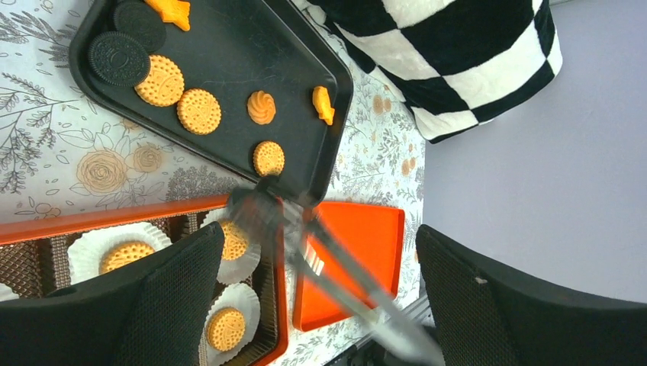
Q1. Which one's closer to my fingers, the small orange cookie at pixel (198, 107) or the black tray at pixel (252, 49)?
A1. Should be the small orange cookie.

Q2. What distance along the pointing axis separates the jaws from the dark cookie at pixel (117, 56)? A rough figure will do.
A2. 183 millimeters more.

Q3. Is the dark cookie at pixel (117, 56) further left than the gripper is?
A3. yep

Q4. What distance is the round cookie at pixel (160, 89) from the robot's fingertips? A rough figure will do.
A4. It measures 255 millimeters.

